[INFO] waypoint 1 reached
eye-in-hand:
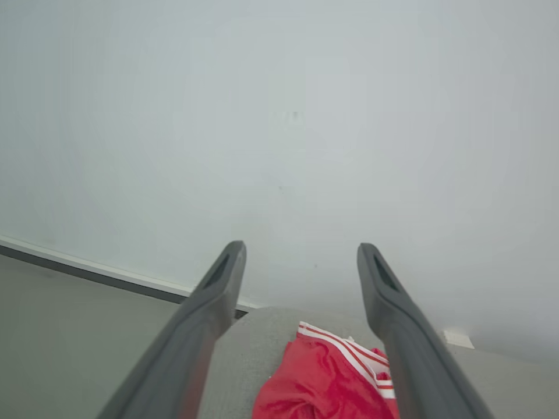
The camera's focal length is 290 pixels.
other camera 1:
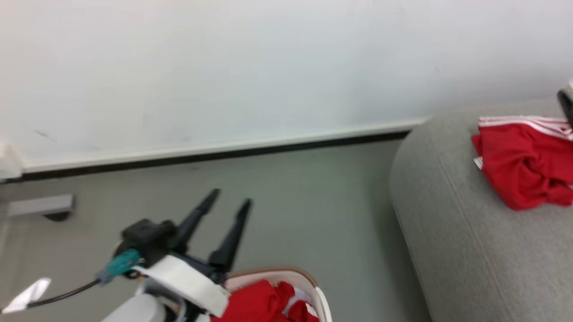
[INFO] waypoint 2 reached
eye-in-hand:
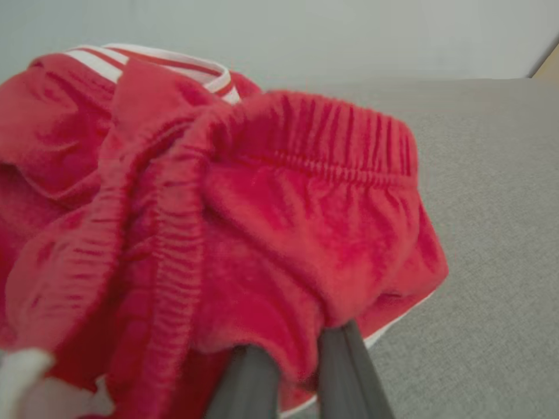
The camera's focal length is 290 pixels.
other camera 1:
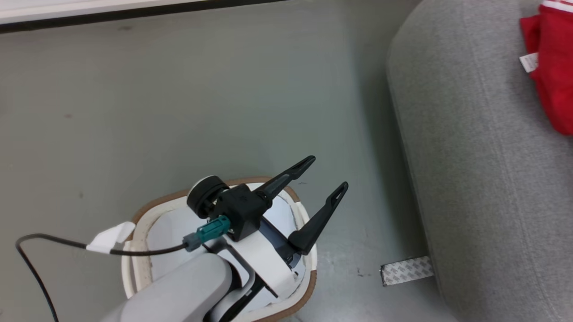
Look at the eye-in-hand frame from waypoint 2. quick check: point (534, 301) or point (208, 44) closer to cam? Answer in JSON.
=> {"result": "point (534, 301)"}
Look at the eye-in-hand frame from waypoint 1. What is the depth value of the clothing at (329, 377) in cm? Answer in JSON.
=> {"result_cm": 28.1}
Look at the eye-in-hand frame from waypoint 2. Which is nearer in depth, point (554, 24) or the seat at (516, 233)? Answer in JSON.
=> {"result": "seat at (516, 233)"}
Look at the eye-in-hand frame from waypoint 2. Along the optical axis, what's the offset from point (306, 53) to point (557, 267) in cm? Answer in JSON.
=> {"result_cm": -36.1}
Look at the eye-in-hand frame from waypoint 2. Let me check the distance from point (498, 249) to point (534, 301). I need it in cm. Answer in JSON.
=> {"result_cm": 4.1}
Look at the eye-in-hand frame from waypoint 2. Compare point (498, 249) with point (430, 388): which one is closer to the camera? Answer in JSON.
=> {"result": "point (430, 388)"}
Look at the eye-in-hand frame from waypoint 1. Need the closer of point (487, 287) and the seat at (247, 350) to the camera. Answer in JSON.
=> {"result": "seat at (247, 350)"}
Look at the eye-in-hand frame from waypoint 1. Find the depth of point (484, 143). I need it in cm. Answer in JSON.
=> {"result_cm": 49.5}
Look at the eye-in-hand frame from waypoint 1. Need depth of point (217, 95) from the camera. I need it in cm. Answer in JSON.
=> {"result_cm": 53.0}
